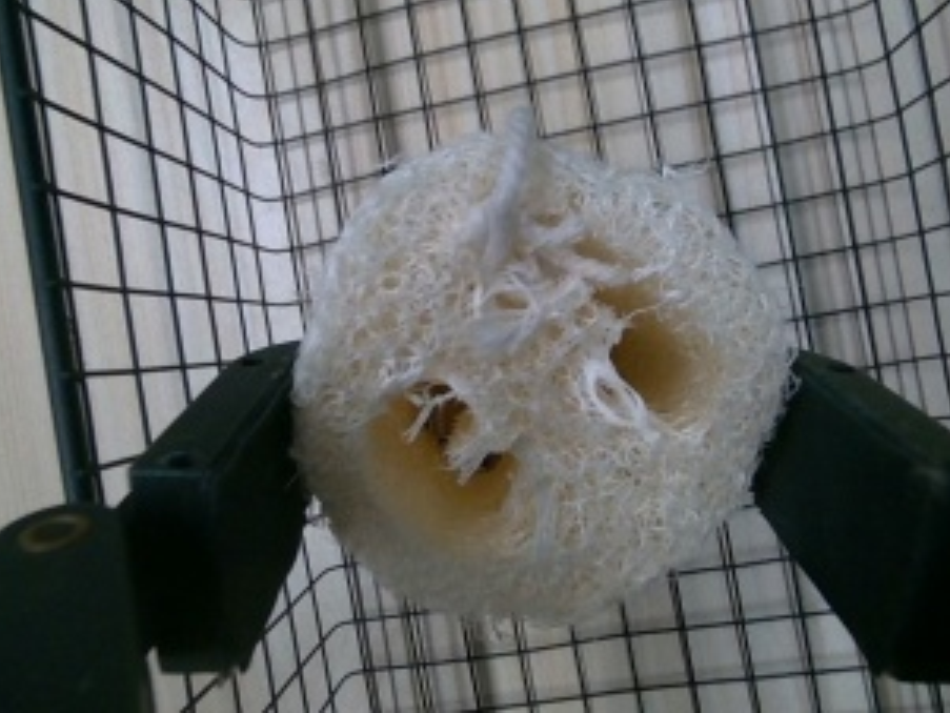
Query: I need the width of the loofah sponge at (547, 354). Answer in millimetres. A rough figure will do. Don't use digits.
Result: Fifty-six millimetres
Query: How far back from the lens is the loofah sponge at (547, 354)? Answer in millimetres. A rough figure will do. Don't use digits.
Result: Seventy-seven millimetres
